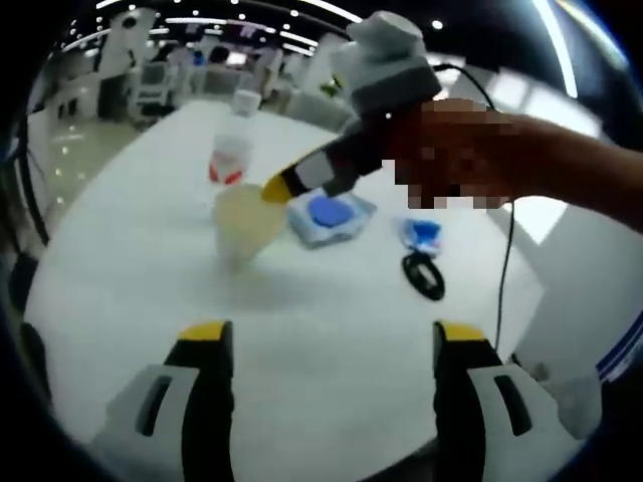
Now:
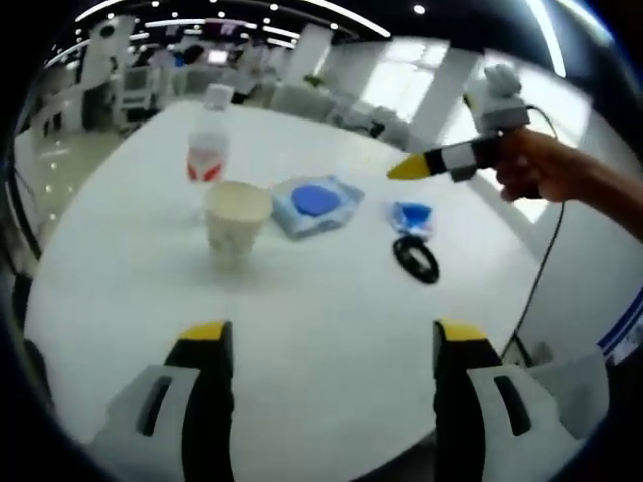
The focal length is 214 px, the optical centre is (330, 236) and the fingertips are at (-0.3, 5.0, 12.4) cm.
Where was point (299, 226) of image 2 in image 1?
[314, 236]
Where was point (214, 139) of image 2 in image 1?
[239, 144]
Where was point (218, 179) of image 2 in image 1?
[238, 183]
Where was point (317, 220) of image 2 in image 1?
[331, 231]
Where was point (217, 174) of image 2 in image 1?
[238, 179]
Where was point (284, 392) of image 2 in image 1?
[287, 394]
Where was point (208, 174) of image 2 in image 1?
[230, 178]
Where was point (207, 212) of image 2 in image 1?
[217, 215]
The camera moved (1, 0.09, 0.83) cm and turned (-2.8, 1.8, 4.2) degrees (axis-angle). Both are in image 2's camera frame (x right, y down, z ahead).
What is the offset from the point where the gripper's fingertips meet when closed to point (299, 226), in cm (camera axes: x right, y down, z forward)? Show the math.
Same point in image 1: (314, 236)
Lens distortion: small
Corrected for the turn = (314, 236) rotated by (2.8, -1.8, -4.2) degrees = (307, 227)
Disparity in x = 307 - 299 = 8 px, too small to triangulate
Depth by eye ≈ 31.0 cm
Right of the camera = (x - centre x) × depth / focal length = (299 - 330) × 31.0 / 214 = -4.5 cm
Down from the camera = (y - centre y) × depth / focal length = (226 - 236) × 31.0 / 214 = -1.4 cm
Offset = (right, down, depth) - fingertips = (-4.5, -1.4, 31.0) - (-0.3, 5.0, 12.4) = (-4.2, -6.4, 18.6) cm
Between the fingers? no
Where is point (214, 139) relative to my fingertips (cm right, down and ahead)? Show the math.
Same point in image 1: (239, 144)
Lens distortion: too large to triangulate
Depth by eye ≈ 19.3 cm
Right of the camera ≈ -12.7 cm
Down from the camera ≈ -10.7 cm
Offset = (right, down, depth) - fingertips = (-12.7, -10.7, 19.3) - (-0.3, 5.0, 12.4) = (-12.4, -15.7, 6.9) cm
Between the fingers? no
